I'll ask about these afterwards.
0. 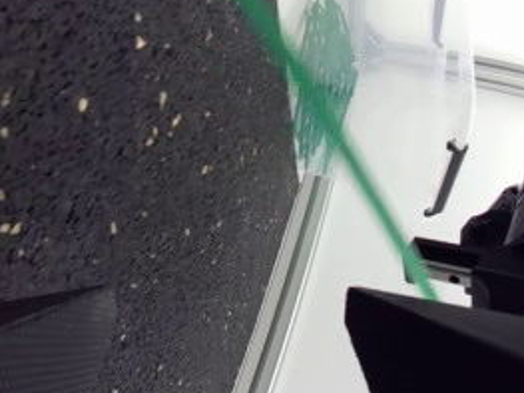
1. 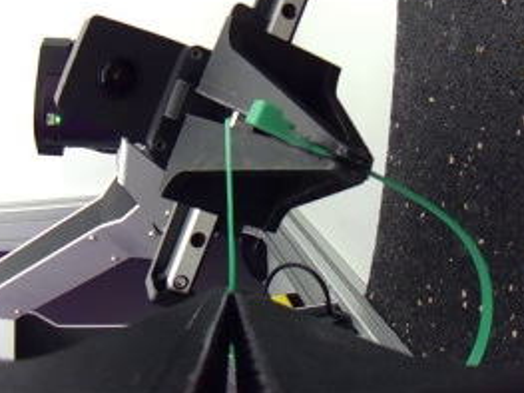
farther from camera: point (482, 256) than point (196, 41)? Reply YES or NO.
NO
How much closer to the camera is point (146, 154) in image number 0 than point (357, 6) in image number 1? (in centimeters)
27.8 cm
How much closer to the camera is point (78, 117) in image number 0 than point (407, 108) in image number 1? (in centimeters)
24.9 cm
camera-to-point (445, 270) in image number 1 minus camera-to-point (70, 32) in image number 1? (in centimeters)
Approximately -28.8 cm
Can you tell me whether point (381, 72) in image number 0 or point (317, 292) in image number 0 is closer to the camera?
Point (381, 72) in image number 0
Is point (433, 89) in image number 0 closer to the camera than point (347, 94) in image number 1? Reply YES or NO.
YES
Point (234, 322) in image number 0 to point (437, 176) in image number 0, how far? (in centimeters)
Approximately 23.0 cm
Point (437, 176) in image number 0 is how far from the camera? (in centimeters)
Approximately 40.9 cm
